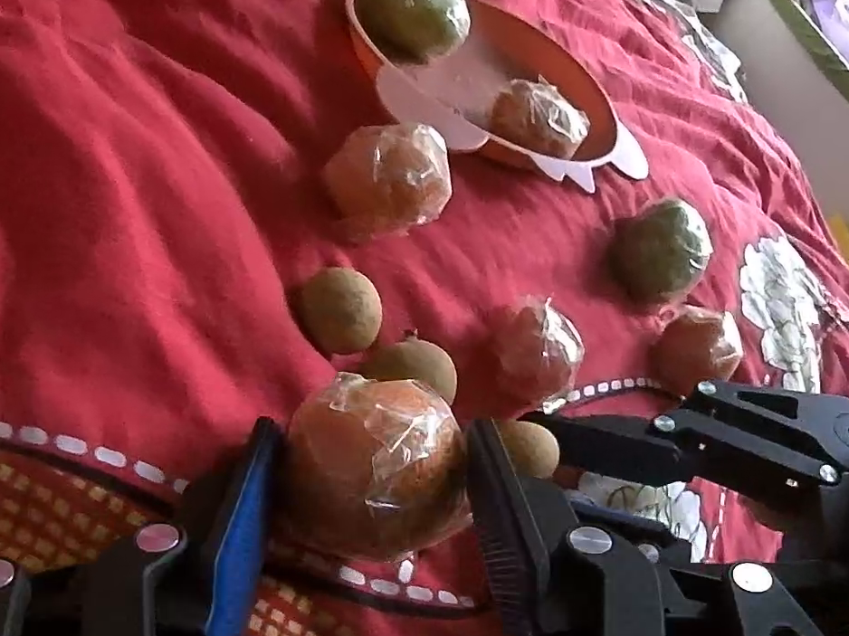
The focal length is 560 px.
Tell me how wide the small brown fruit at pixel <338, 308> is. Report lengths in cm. approximately 2.3 centimetres
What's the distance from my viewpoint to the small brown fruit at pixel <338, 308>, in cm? approximately 14.7 centimetres
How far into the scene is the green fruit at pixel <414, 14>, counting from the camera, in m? approximately 0.225 metres
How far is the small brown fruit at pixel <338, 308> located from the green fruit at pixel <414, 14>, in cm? approximately 15.4 centimetres
